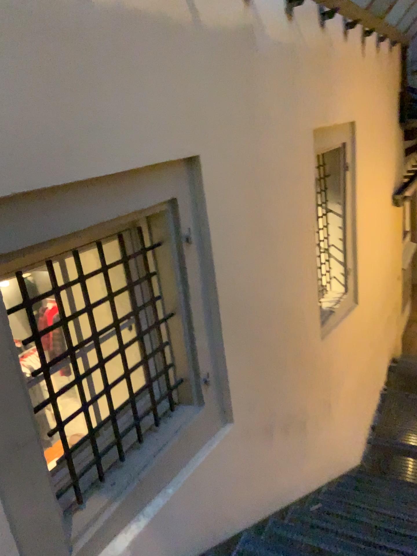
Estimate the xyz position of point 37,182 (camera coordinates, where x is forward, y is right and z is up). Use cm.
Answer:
(126, -47, 24)

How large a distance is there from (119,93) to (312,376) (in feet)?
8.88

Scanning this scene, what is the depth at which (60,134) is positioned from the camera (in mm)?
1323

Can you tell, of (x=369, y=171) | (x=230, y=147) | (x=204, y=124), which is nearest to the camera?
(x=204, y=124)

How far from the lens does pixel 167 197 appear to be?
1862 millimetres

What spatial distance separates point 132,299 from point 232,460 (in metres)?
1.06

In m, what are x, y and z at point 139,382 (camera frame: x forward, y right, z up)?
(2.12, -0.32, -0.51)

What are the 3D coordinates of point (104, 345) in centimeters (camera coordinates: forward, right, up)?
(206, -46, -33)

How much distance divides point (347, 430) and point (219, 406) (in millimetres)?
2713

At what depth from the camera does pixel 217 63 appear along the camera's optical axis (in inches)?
81.9

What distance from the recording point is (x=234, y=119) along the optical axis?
2246 millimetres

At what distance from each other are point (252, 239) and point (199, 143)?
0.67 metres

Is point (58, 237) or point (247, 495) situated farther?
point (247, 495)

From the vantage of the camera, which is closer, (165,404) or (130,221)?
(130,221)

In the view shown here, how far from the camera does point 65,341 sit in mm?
1594

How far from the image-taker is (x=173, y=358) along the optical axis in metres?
2.11

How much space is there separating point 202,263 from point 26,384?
992 mm

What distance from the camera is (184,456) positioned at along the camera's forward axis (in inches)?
81.2

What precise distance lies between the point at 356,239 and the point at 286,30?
228 cm

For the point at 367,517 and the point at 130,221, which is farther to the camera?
the point at 367,517

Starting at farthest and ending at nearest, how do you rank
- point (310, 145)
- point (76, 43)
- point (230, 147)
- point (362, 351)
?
point (362, 351) → point (310, 145) → point (230, 147) → point (76, 43)

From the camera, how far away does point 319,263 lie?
4.08 metres

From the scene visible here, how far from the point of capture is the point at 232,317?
7.68 feet
